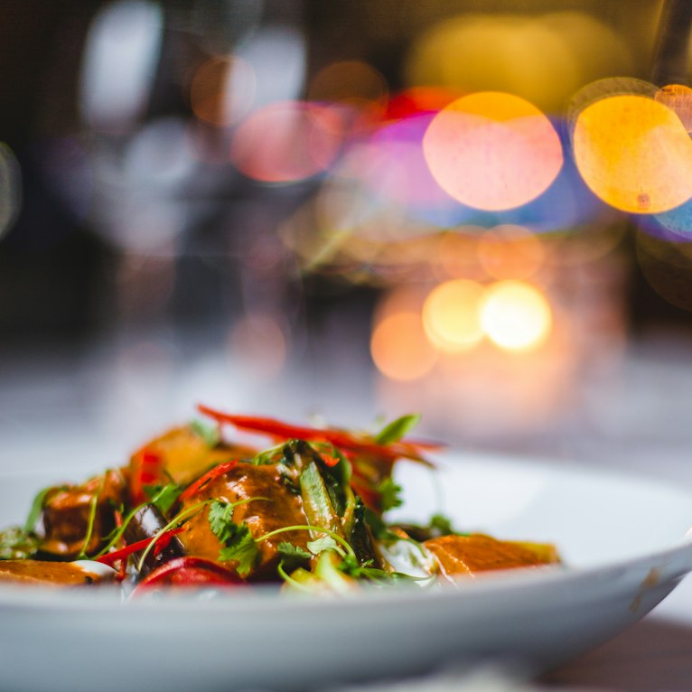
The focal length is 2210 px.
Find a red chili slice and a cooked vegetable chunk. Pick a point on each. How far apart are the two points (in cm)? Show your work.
Red chili slice: pixel (322, 434), depth ≈ 71.3 cm
Cooked vegetable chunk: pixel (246, 519), depth ≈ 64.5 cm
Offset in the image plane ≈ 3.1 cm
Depth offset = 71.3 − 64.5 = 6.8 cm
Distance = √(offset in the image plane² + depth offset²) = √(3.1² + 6.8²) = 7.5 cm
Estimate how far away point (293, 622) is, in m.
0.539
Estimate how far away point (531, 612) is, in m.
0.560
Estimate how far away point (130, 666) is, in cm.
55.3
